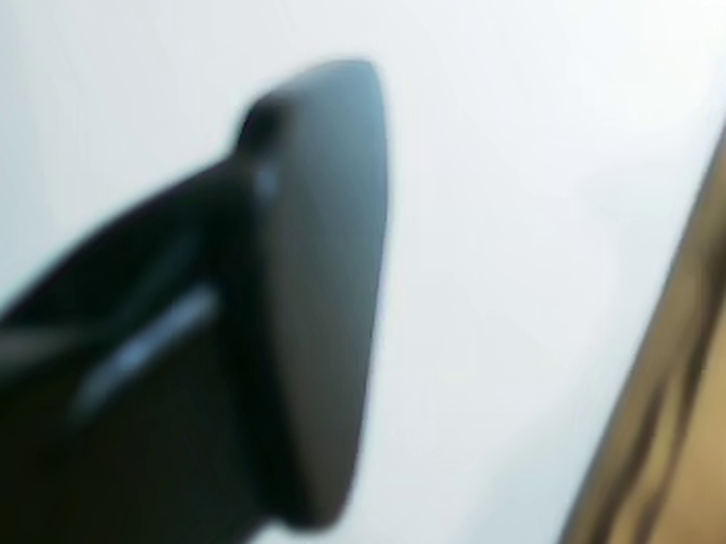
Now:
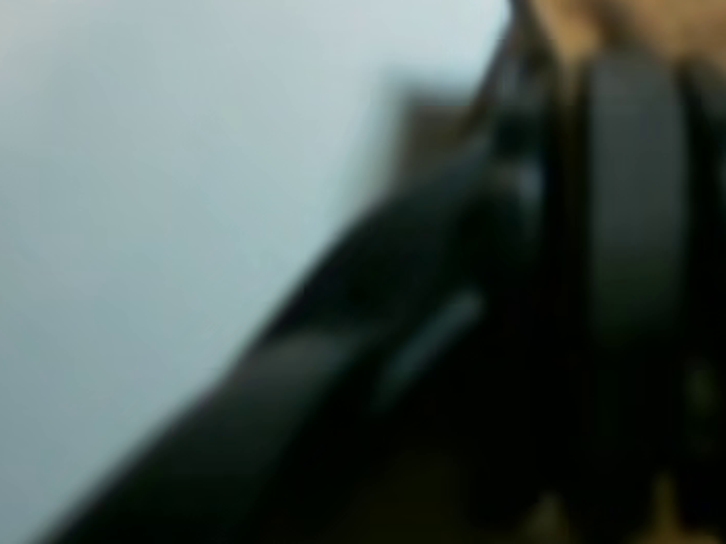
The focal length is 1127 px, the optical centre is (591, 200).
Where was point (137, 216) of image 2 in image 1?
[562, 308]
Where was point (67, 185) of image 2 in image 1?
[522, 288]
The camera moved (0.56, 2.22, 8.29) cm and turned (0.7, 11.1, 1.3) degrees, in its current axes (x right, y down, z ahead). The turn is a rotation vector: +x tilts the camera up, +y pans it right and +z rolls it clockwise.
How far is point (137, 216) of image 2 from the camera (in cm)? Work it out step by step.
In image 1: (562, 308)
Lens distortion: small
Without the rotation = (562, 308) rotated by (-0.7, -11.1, -1.3) degrees = (342, 328)
Shift in x = 342 - 137 = 205 px
Pixels from centre = 342 - 591 = -249 px
Depth = (focal length * move right - pixels from centre * move ahead) / shift = (1127 * 0.56 - (-249) * 8.29) / 205 = (631.12 - (-2064.21)) / 205 = 2695.33 / 205 = 13.1 cm
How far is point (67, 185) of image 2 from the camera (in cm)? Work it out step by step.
In image 1: (522, 288)
Lens distortion: small
Without the rotation = (522, 288) rotated by (-0.7, -11.1, -1.3) degrees = (299, 309)
Shift in x = 299 - 67 = 232 px
Pixels from centre = 299 - 591 = -292 px
Depth = (focal length * move right - pixels from centre * move ahead) / shift = (1127 * 0.56 - (-292) * 8.29) / 232 = (631.12 - (-2420.68)) / 232 = 3051.8 / 232 = 13.2 cm
